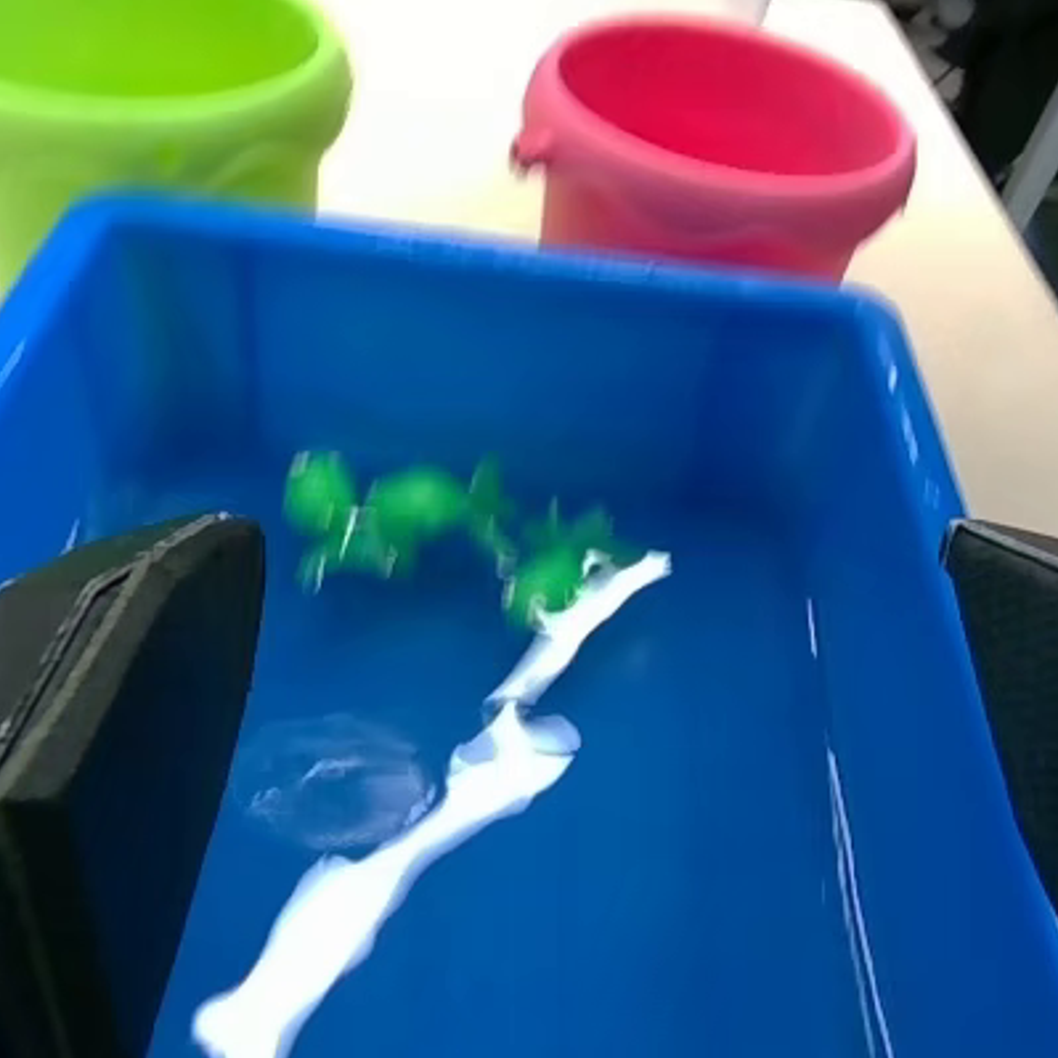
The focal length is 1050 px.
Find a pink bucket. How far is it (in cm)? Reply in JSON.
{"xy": [746, 136], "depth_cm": 35.7}
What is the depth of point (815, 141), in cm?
34.5
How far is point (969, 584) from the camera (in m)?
0.095
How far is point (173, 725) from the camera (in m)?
0.072
